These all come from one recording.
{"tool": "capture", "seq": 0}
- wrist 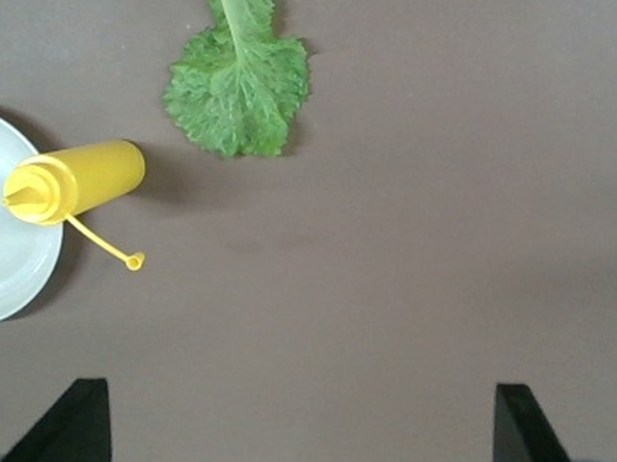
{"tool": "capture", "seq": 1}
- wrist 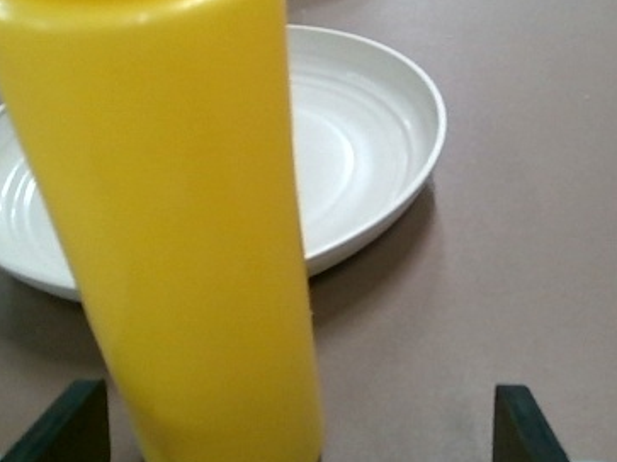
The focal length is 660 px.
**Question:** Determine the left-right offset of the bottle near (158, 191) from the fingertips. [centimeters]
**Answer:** left: 2.0 cm

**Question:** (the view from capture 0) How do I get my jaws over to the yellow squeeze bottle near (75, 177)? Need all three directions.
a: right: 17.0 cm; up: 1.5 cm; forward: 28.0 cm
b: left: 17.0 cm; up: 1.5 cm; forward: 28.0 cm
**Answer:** b

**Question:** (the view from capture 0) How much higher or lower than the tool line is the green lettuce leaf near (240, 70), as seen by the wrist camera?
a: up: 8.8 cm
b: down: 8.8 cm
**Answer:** a

